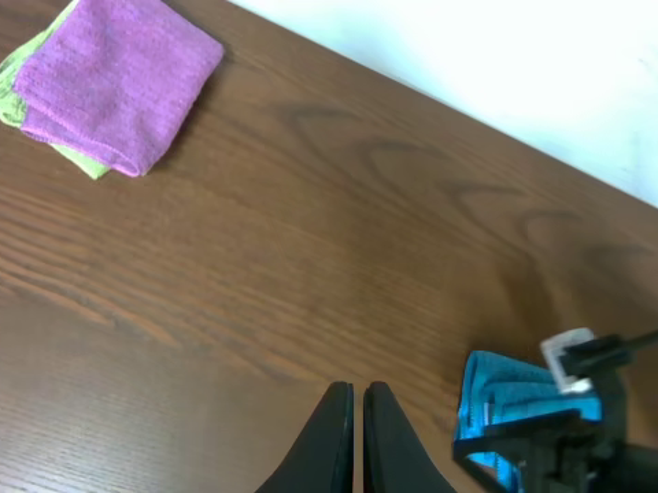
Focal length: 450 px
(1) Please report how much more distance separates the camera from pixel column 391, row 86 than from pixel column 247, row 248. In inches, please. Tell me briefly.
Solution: Something like 3.4 inches.
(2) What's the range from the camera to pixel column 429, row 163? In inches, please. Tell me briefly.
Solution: About 19.5 inches.
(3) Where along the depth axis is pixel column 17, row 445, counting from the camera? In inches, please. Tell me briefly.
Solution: It's 13.5 inches away.
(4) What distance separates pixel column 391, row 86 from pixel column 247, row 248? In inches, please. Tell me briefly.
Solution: 9.9 inches
